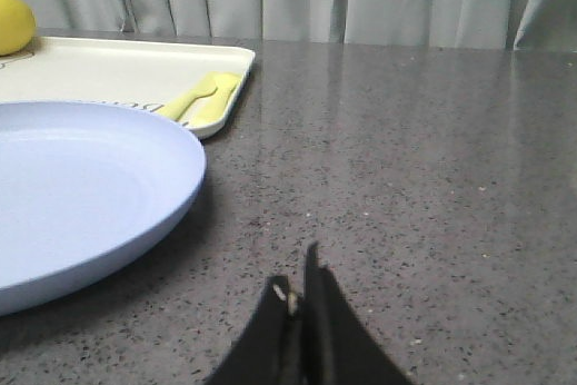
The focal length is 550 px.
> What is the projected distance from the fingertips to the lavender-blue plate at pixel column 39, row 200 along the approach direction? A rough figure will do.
0.19 metres.
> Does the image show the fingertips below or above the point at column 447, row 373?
In the image, the fingertips are above the point at column 447, row 373.
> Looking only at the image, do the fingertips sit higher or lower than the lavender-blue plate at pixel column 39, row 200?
In the image, the fingertips appear lower than the lavender-blue plate at pixel column 39, row 200.
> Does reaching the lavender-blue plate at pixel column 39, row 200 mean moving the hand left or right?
For the lavender-blue plate at pixel column 39, row 200, it's left.
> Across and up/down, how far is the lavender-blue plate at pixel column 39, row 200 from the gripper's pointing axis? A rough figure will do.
You'd move 0.15 metres to the left and 0.06 metres down.
